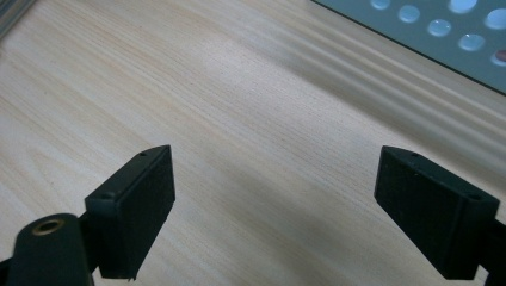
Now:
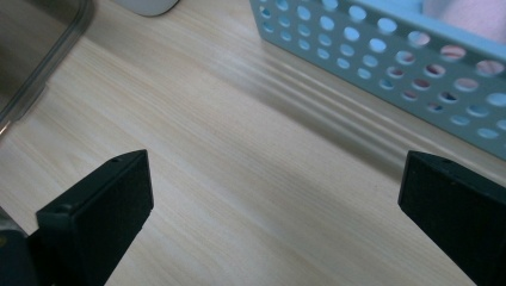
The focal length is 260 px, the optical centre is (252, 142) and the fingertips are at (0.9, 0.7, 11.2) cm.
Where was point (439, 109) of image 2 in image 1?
out of view
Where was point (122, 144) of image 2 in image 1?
[111, 137]
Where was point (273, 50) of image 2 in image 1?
[323, 14]
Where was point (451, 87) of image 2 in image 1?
out of view
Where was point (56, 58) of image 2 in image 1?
[12, 15]
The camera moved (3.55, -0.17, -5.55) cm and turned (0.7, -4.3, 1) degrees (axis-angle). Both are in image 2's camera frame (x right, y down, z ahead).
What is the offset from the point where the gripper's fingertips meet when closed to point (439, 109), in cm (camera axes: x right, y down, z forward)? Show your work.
In image 1: out of view, so can't triangulate
Depth ~ 15.3 cm
Right of the camera = (x - centre x) * depth / focal length = (439 - 252) * 15.3 / 260 = 11.0 cm
Down from the camera = (y - centre y) * depth / focal length = (109 - 142) * 15.3 / 260 = -1.9 cm
From the fingertips = (right, down, depth) - fingertips = (11.0, -1.9, 15.3) - (0.9, 0.7, 11.2) = (10.1, -2.6, 4.1) cm
Is that point where the fingertips would close? no
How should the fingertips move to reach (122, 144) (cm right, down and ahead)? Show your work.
In image 1: (111, 137)
Lens distortion: small
With the camera's turn undone = (111, 137) rotated by (-0.7, 4.3, -1) degrees = (135, 143)
Parallax in x = 135 - 122 = 13 px
Pixels from centre = 135 - 252 = -117 px
Depth = (focal length * move right - pixels from centre * move ahead) / parallax = (260 * 3.55 - (-117) * (-5.55)) / 13 = (923 - 649.35) / 13 = 273.65 / 13 = 21.0 cm
Right of the camera = (x - centre x) * depth / focal length = (122 - 252) * 21.0 / 260 = -10.5 cm
Down from the camera = (y - centre y) * depth / focal length = (144 - 142) * 21.0 / 260 = 0.2 cm
From the fingertips = (right, down, depth) - fingertips = (-10.5, 0.2, 21.0) - (0.9, 0.7, 11.2) = (-11.4, -0.5, 9.8) cm
Is that point where the fingertips would close? no
